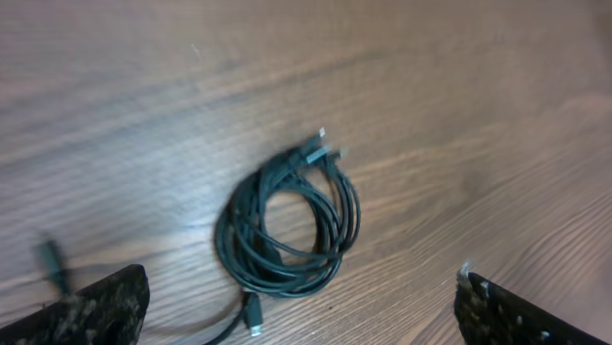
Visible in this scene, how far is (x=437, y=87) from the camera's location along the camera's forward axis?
1.272 feet

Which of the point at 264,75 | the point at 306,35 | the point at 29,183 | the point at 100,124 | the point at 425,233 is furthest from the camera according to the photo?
the point at 425,233

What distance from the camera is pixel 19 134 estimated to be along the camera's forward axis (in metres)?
0.199

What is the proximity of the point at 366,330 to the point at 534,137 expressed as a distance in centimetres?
39.1

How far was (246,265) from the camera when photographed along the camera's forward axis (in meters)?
0.239

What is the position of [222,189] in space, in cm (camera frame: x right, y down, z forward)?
(-6.6, 1.3, 24.9)

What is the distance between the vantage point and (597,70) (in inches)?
24.00

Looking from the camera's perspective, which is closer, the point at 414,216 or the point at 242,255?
the point at 242,255

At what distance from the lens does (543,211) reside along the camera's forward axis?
44.0 centimetres

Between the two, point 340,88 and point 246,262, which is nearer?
point 246,262

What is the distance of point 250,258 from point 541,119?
49.7 centimetres

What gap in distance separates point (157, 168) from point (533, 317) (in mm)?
230

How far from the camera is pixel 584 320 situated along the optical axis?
0.435m

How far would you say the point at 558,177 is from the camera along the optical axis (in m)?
0.475

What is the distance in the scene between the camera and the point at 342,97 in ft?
1.047

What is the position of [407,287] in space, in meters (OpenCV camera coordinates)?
(0.100, 0.114, 0.311)

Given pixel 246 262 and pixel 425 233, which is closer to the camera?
pixel 246 262

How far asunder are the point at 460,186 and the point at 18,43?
0.421 meters

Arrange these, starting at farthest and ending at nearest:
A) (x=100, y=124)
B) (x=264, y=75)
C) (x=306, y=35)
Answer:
(x=306, y=35) → (x=264, y=75) → (x=100, y=124)

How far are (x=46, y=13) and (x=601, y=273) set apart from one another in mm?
734

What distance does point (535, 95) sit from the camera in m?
0.489

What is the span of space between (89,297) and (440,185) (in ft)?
1.149

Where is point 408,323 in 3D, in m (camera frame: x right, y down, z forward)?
(0.099, 0.145, 0.303)
